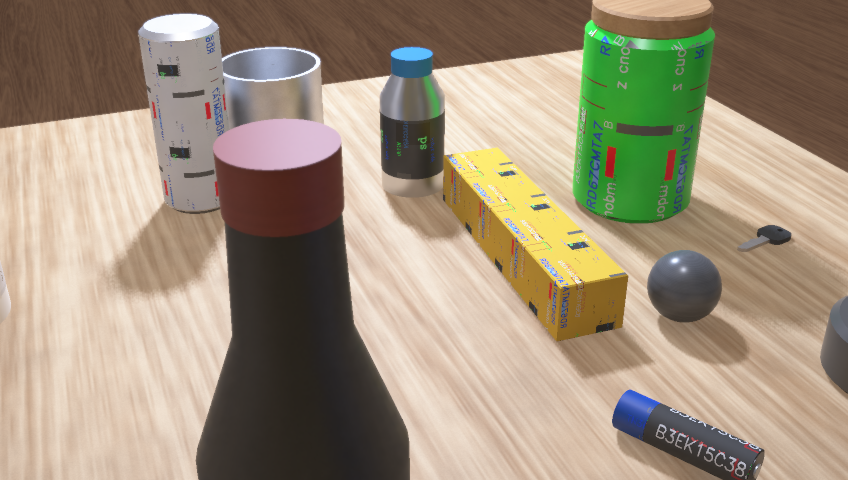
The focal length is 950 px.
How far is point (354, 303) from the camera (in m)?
0.584
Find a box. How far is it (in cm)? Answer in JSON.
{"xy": [535, 245], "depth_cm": 57.1}
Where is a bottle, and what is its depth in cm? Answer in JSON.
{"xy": [412, 126], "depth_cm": 68.2}
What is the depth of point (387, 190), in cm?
71.8
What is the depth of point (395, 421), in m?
0.262
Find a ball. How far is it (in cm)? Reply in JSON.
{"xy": [684, 286], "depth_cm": 53.9}
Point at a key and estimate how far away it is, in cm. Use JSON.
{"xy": [766, 237], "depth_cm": 64.8}
